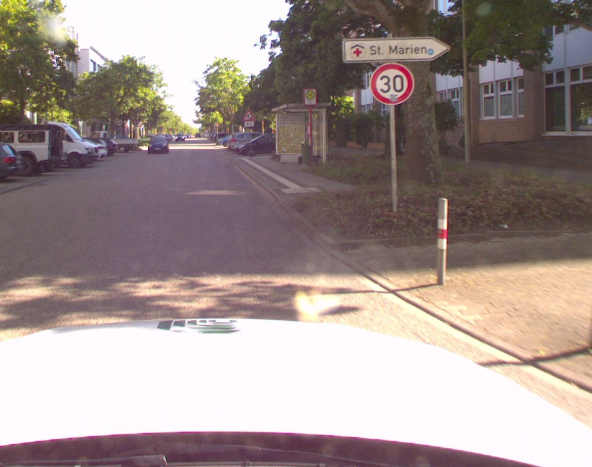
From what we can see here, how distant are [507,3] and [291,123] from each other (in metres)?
10.4

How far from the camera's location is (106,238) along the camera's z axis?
7058 millimetres

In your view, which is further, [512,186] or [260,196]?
[260,196]

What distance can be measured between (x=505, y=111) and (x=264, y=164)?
52.8 feet

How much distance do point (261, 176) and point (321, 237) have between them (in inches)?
356

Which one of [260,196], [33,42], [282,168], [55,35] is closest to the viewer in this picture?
[260,196]

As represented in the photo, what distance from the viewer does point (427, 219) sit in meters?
5.47

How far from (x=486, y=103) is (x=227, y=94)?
1597 inches

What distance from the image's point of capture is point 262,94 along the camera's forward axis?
139ft

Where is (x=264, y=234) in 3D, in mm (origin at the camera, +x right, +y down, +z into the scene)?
(-557, 5, 7926)

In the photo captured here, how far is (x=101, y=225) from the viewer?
802 centimetres

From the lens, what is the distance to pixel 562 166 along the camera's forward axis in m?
18.2

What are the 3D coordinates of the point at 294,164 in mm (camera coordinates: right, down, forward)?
(-185, -2903, 21189)

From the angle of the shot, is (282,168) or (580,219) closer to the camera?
(580,219)

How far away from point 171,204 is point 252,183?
5523mm

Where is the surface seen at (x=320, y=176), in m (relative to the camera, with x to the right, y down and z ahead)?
(0.65, -1.76, 15.65)

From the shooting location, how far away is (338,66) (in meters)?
19.8

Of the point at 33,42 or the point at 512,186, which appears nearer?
the point at 512,186

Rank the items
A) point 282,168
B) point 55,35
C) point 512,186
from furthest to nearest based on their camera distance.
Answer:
point 55,35 > point 282,168 > point 512,186

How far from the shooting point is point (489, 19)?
14.2m

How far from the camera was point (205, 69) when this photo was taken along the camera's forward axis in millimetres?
63948

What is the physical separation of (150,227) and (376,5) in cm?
566

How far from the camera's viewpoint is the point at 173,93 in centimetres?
6933
